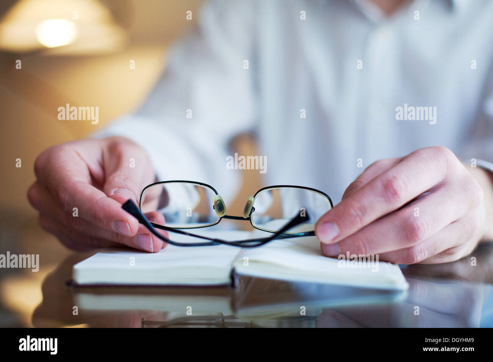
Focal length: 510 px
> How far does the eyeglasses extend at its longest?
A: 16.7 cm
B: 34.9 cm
A
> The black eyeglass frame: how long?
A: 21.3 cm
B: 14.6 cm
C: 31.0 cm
B
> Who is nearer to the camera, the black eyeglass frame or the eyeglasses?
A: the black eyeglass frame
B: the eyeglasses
A
